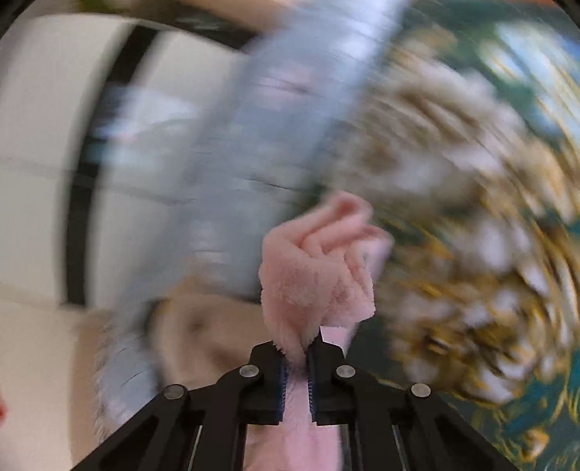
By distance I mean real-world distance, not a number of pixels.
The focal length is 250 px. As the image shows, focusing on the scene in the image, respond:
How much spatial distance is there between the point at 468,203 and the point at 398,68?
0.815ft

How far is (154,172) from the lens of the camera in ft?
1.902

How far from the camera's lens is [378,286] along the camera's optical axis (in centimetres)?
25.6

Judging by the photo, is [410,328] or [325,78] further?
[325,78]

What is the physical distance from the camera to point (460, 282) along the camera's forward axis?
0.594ft

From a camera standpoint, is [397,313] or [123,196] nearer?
[397,313]

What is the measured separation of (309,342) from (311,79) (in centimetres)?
44.5

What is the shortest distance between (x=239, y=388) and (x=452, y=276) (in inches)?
8.25

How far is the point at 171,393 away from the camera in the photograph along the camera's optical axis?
0.195 ft

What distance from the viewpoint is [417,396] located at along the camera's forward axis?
0.185 feet

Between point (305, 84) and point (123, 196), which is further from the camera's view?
point (123, 196)

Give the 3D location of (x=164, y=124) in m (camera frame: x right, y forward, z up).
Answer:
(-0.337, 0.552, 0.308)

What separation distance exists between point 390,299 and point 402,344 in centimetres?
5.0

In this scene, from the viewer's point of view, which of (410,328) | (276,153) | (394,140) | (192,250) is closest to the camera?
(410,328)

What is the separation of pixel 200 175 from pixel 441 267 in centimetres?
60.6

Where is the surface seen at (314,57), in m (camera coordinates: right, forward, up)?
(0.046, 0.380, 0.348)

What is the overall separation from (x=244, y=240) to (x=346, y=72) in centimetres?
36.0

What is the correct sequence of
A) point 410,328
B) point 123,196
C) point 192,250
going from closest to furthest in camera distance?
point 410,328, point 123,196, point 192,250

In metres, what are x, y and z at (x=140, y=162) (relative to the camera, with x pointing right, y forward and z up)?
(-0.403, 0.557, 0.207)

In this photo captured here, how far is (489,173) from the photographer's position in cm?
17.3

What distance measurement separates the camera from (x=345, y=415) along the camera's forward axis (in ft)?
0.198

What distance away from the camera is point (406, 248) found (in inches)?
9.40

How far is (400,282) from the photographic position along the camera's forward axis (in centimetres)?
23.5
